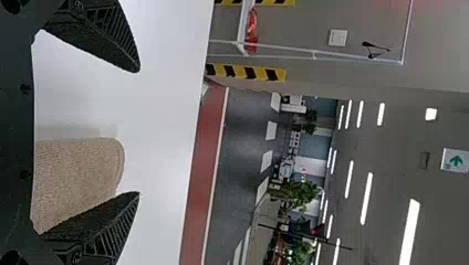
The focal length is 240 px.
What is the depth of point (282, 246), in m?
11.637
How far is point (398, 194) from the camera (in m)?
4.046
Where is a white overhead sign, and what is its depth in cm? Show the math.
Position in the image: (455, 162)
Endpoints: (454, 172), (457, 150)
Apparent span = √((457 - 454)² + (172 - 150)²) = 22 px
Actual span ≈ 22.3 cm
Distance = focal length × actual span / apparent span = 240 × 22.3 / 22 = 243.3 cm
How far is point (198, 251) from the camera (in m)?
3.080
